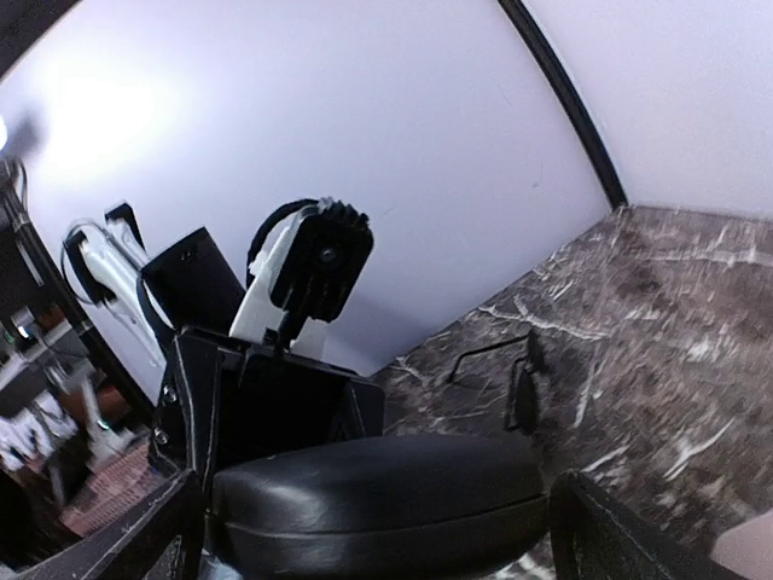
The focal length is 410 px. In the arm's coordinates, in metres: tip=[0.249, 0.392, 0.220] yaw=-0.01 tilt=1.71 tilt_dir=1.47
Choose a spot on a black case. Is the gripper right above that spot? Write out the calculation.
Black case: at (377, 496)
Where the gripper would land: below the picture
Gap right in the picture ≈ 0.017 m
Gap up in the picture ≈ -0.030 m (as if seen from straight overhead; perspective puts the point's pixel above the landing spot)
Picture right, in the arm's axes = (cos(yaw), sin(yaw)) = (cos(-0.01), sin(-0.01)) = (1.000, -0.010)
Picture up, in the arm's axes = (-sin(yaw), cos(yaw)) = (0.010, 1.000)
Move = gap right × picture right + gap up × picture up = 0.017 × (1.000, -0.010) + (-0.030) × (0.010, 1.000) = (0.017, -0.030) m
Target = tip + move = (0.249, 0.392) + (0.017, -0.030) = (0.266, 0.362) m
Length of the move = √(0.017² + (-0.030)²) = 0.034 m
Lined up (within 0.02 m)? 0.034 ≥ 0.02, so no
